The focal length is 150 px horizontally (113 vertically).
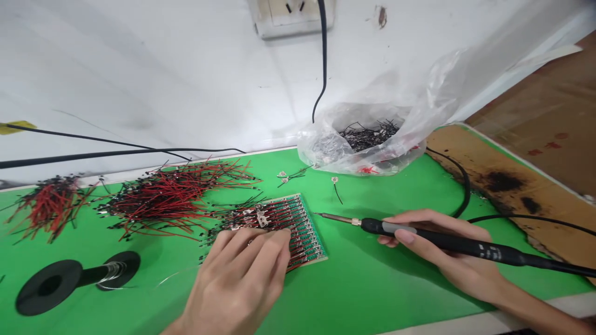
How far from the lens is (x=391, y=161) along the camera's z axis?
0.236 meters

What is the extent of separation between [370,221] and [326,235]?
0.276 ft

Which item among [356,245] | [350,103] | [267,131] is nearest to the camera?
[356,245]

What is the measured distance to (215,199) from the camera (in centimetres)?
27.4

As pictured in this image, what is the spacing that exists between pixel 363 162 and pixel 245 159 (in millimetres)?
242

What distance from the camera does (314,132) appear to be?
0.239m

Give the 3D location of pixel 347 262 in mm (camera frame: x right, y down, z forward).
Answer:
(71, 175, 207)

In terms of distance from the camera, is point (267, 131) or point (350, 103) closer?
point (350, 103)

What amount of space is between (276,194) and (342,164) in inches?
5.47

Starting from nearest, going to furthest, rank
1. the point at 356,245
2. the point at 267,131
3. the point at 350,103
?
the point at 356,245 < the point at 350,103 < the point at 267,131

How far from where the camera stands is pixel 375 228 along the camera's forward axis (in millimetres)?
174

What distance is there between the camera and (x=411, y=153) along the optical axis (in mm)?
230

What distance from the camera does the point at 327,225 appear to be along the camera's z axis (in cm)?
23.7

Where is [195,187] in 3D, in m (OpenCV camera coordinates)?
(-0.189, 0.048, 0.278)

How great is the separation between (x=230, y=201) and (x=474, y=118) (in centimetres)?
57.8

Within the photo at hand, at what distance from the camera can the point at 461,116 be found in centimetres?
35.5

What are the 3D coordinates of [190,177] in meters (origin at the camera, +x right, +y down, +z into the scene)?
(-0.205, 0.025, 0.287)

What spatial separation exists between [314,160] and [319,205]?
11.0 centimetres

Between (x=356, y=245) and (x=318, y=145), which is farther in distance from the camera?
(x=318, y=145)

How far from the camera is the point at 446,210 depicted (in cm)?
23.9

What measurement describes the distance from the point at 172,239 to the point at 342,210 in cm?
28.3

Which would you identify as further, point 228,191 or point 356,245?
point 228,191

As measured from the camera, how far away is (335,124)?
0.336 m
